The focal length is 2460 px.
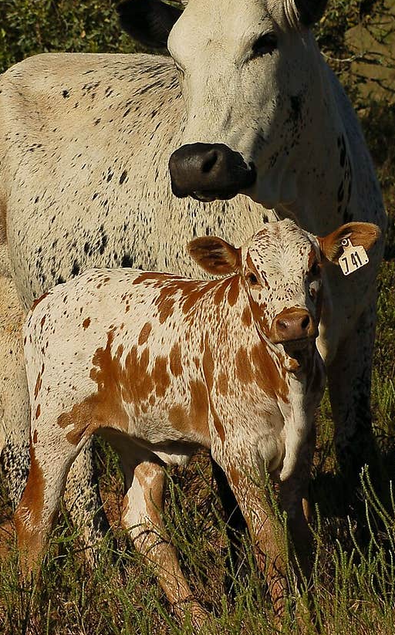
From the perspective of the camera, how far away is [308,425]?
762cm

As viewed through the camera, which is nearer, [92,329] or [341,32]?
[92,329]

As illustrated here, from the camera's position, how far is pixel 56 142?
471 inches

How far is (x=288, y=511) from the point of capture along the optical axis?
26.1 ft

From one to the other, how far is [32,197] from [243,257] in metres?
4.38

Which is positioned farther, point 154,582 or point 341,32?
point 341,32

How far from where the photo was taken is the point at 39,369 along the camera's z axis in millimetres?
8960

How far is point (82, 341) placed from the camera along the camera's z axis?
8.72 metres

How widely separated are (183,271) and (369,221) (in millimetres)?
927

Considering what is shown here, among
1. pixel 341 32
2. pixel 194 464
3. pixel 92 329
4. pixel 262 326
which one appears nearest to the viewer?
pixel 262 326

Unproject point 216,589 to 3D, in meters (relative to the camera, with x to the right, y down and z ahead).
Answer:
(0.07, 0.95, 8.58)

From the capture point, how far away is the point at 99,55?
523 inches

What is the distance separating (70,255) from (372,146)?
26.2 ft

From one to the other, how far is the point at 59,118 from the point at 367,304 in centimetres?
277

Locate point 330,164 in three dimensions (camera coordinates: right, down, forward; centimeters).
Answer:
(53, -61, 976)

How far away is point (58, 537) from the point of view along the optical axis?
28.9ft

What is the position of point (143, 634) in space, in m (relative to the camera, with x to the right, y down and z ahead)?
(-0.16, 0.91, 7.04)

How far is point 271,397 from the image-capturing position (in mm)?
7571

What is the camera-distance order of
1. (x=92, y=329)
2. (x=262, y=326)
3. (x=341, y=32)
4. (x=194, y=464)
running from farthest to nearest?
(x=341, y=32) > (x=194, y=464) > (x=92, y=329) > (x=262, y=326)

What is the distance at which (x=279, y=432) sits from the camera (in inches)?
302

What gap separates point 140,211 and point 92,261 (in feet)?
1.74

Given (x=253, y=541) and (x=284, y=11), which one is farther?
(x=284, y=11)

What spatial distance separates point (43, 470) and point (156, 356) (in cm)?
77
